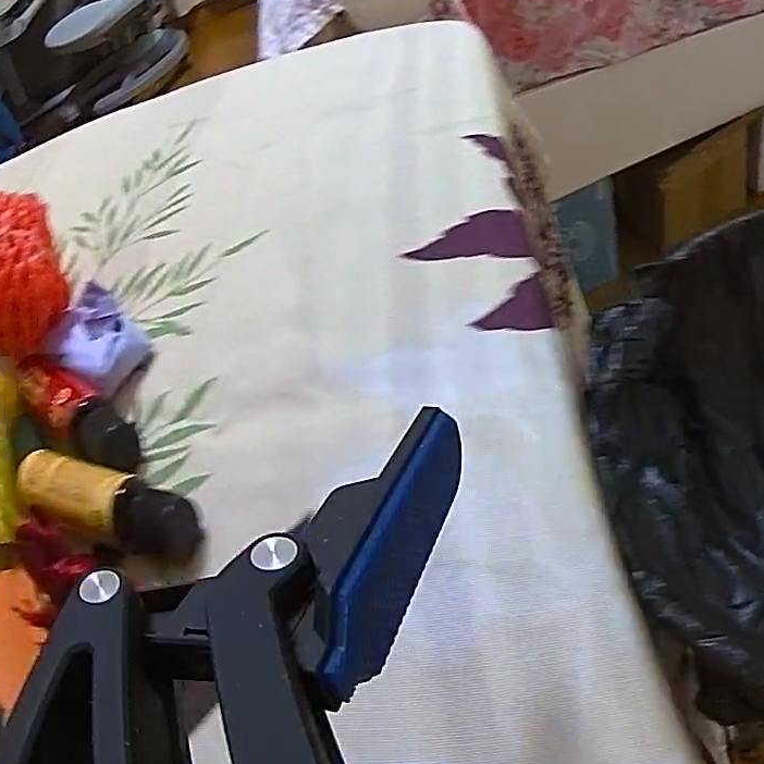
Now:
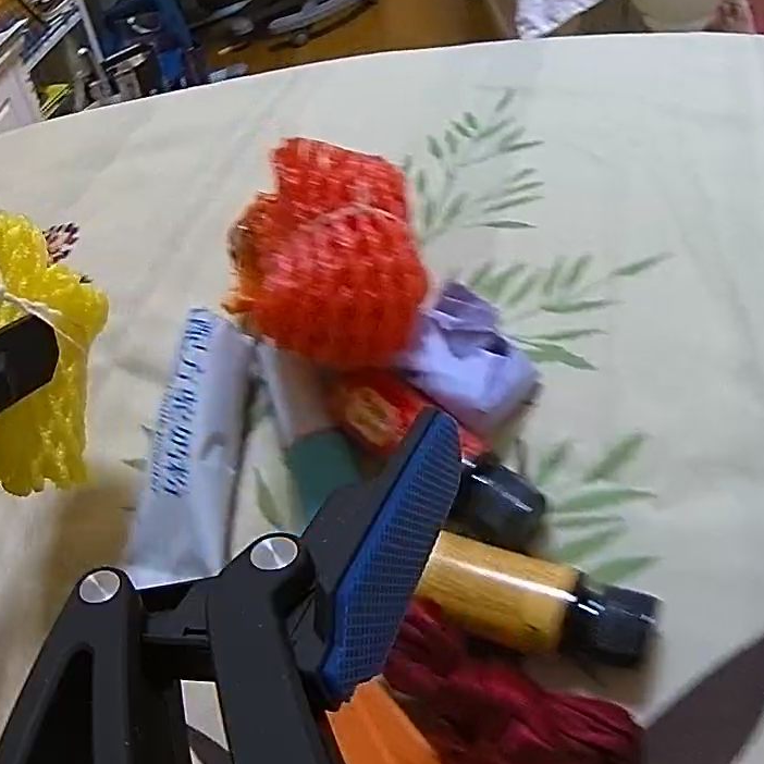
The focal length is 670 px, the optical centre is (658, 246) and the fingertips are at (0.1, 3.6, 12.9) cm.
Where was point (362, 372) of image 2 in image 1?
[30, 361]
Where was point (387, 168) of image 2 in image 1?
[32, 198]
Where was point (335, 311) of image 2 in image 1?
out of view
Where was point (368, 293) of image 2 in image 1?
[8, 293]
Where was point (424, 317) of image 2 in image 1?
[72, 313]
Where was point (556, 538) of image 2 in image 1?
[150, 467]
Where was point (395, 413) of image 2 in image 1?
[48, 385]
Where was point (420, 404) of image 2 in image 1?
[65, 377]
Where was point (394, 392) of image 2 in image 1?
[49, 371]
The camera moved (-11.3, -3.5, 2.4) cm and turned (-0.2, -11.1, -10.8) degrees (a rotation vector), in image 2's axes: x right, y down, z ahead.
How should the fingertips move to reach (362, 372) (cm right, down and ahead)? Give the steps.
Match in image 1: (30, 361)
Lens distortion: too large to triangulate
Estimated depth ~ 17.5 cm
Right of the camera ~ -8.4 cm
Down from the camera ~ 3.6 cm
From the fingertips = (right, down, depth) - fingertips = (-8.4, 3.6, 17.5) - (0.1, 3.6, 12.9) = (-8.5, 0.0, 4.6) cm
Between the fingers? no
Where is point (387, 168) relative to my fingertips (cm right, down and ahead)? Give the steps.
Match in image 1: (32, 198)
Lens distortion: too large to triangulate
Estimated depth ~ 18.0 cm
Right of the camera ~ -7.7 cm
Down from the camera ~ -2.3 cm
From the fingertips = (right, down, depth) - fingertips = (-7.7, -2.3, 18.0) - (0.1, 3.6, 12.9) = (-7.8, -5.9, 5.1) cm
Between the fingers? no
